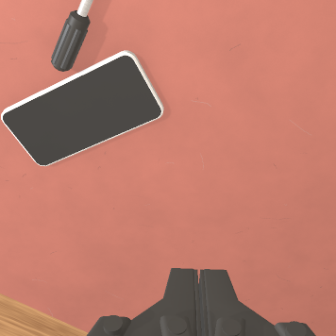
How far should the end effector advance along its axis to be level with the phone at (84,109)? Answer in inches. 11.1 in.
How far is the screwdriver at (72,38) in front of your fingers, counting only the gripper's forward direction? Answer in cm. 27.0 cm.
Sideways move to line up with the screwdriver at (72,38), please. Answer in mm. Left by 91 mm.
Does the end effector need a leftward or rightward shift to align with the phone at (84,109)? Left.
